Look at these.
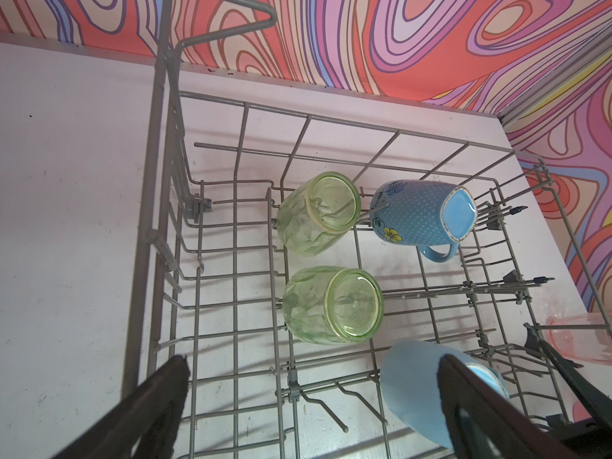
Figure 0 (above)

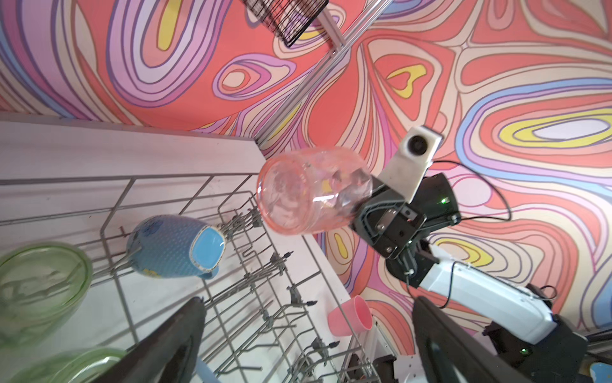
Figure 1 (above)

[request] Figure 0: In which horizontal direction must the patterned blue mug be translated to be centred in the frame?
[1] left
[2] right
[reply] [1]
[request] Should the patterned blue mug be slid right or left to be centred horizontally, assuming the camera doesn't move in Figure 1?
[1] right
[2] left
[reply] [1]
